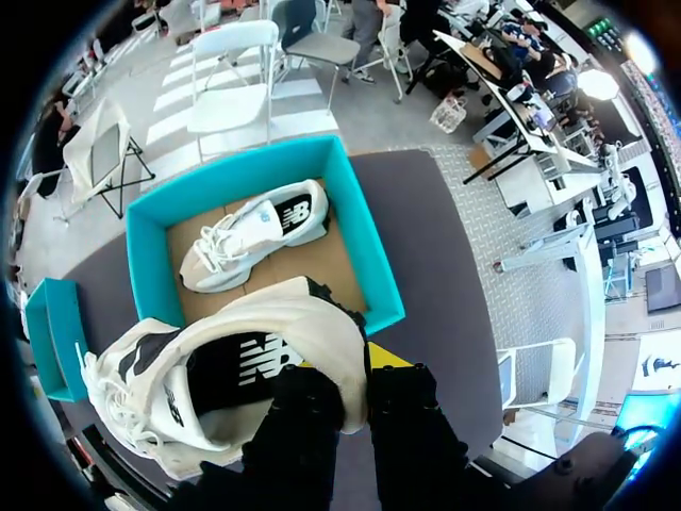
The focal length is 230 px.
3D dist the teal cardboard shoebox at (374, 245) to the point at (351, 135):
1.37m
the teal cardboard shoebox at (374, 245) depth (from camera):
0.31m
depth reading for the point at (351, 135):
1.39m
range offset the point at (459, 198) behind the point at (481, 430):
1.09m
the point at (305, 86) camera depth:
1.36m
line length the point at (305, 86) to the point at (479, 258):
1.93m
